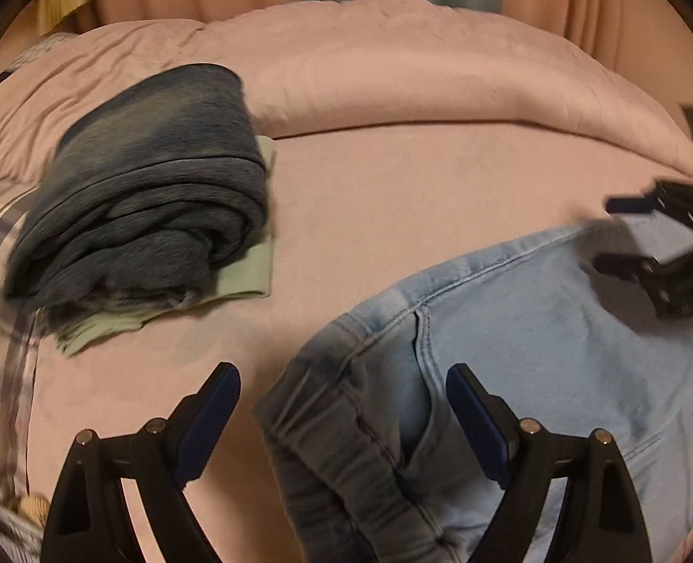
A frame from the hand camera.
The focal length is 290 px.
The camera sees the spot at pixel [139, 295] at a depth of 13.3 cm.
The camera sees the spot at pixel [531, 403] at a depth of 11.6 cm.
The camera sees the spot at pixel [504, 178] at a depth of 22.7 cm.
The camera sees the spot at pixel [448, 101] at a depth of 25.3 cm.
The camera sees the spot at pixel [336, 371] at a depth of 11.1 cm.
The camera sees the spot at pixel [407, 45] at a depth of 25.6 cm.
